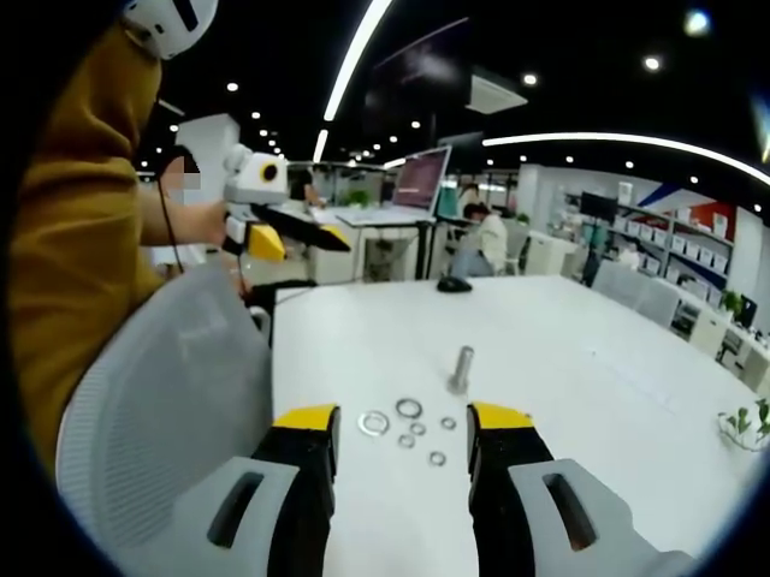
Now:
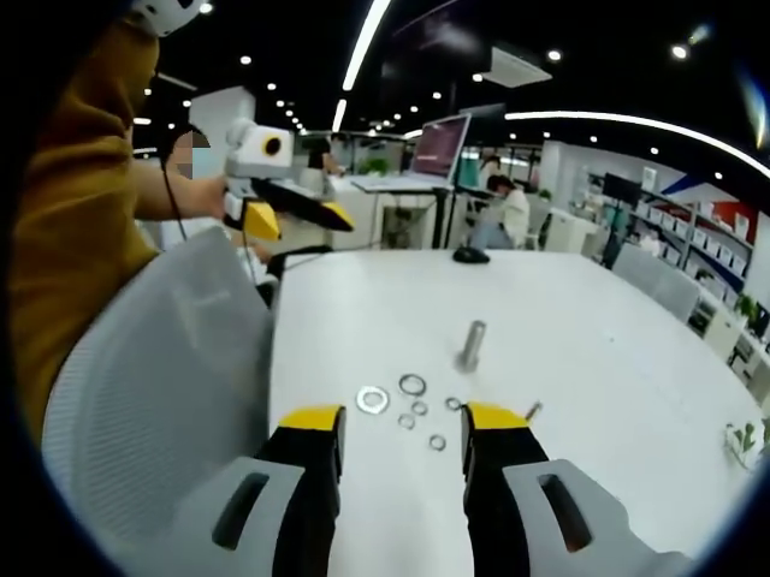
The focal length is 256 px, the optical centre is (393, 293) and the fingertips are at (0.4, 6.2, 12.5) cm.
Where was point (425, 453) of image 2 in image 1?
[425, 469]
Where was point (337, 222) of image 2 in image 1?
[336, 244]
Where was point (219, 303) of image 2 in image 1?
[221, 333]
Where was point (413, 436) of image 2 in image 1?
[413, 455]
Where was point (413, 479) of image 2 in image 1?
[416, 492]
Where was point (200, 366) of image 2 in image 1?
[206, 396]
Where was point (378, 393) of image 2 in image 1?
[377, 417]
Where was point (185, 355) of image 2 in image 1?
[193, 384]
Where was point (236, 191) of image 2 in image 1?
[238, 215]
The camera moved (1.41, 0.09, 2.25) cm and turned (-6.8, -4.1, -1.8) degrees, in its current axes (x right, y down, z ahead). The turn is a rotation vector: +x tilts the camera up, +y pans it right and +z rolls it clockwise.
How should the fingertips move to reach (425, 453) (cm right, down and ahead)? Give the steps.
Match in image 1: (425, 469)
Lens distortion: too large to triangulate
Depth by eye ~ 20.3 cm
Right of the camera ~ 3.0 cm
Down from the camera ~ 14.9 cm
Offset = (right, down, depth) - fingertips = (3.0, 14.9, 20.3) - (0.4, 6.2, 12.5) = (2.6, 8.7, 7.8) cm
Between the fingers? no
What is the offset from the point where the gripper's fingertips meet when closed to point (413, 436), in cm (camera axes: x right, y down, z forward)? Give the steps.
Match in image 1: (413, 455)
Lens distortion: too large to triangulate
Depth by eye ~ 21.9 cm
Right of the camera ~ 1.9 cm
Down from the camera ~ 13.9 cm
Offset = (right, down, depth) - fingertips = (1.9, 13.9, 21.9) - (0.4, 6.2, 12.5) = (1.5, 7.7, 9.4) cm
Between the fingers? no
